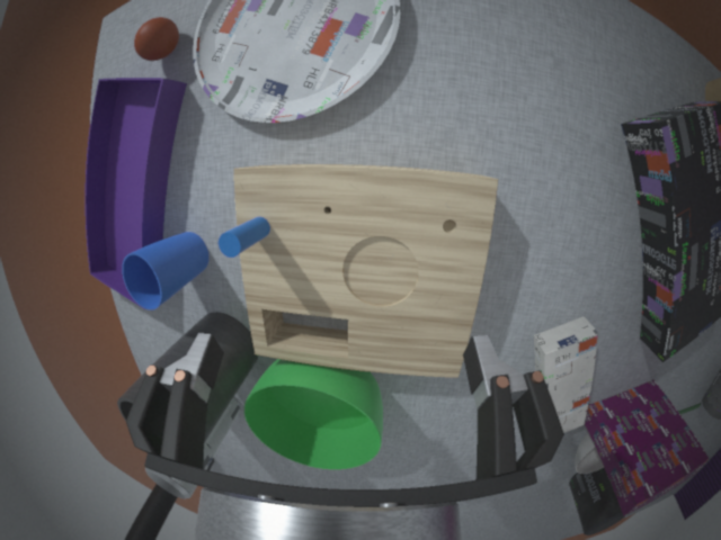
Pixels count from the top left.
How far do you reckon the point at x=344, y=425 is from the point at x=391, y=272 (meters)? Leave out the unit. 0.196
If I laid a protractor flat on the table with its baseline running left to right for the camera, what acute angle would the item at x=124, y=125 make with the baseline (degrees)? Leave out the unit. 72
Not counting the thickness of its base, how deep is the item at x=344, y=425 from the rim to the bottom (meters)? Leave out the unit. 0.050
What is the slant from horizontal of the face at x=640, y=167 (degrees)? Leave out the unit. 90
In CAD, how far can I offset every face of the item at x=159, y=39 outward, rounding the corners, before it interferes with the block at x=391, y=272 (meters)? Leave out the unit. 0.133
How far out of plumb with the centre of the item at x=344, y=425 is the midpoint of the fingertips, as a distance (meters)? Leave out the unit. 0.147
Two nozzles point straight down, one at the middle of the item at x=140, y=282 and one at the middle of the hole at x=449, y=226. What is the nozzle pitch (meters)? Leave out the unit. 0.210
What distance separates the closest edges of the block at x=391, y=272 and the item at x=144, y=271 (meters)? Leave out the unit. 0.052
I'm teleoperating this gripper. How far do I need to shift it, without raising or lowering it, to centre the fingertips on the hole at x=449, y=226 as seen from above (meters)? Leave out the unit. 0.060
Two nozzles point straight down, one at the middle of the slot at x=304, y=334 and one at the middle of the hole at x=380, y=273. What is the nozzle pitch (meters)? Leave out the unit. 0.072
